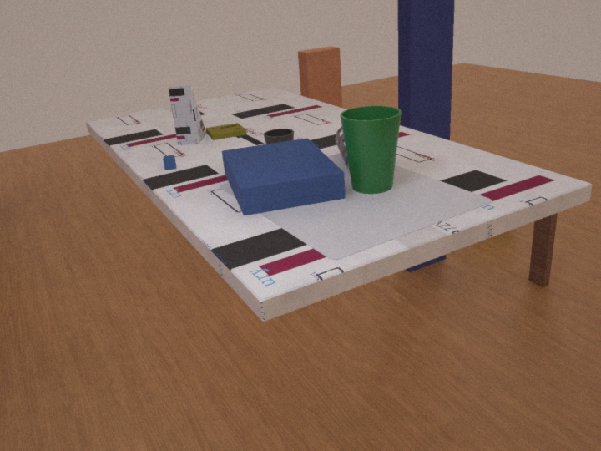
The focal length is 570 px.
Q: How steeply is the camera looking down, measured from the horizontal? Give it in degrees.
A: 25
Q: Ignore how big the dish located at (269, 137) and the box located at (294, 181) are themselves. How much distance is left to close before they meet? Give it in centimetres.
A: 10.5
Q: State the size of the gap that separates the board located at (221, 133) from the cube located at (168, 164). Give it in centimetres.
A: 15.7
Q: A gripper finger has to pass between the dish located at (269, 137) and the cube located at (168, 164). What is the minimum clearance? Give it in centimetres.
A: 17.9
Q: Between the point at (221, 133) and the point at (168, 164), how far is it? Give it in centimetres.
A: 19.8
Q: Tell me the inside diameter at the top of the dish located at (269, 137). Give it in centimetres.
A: 5.3
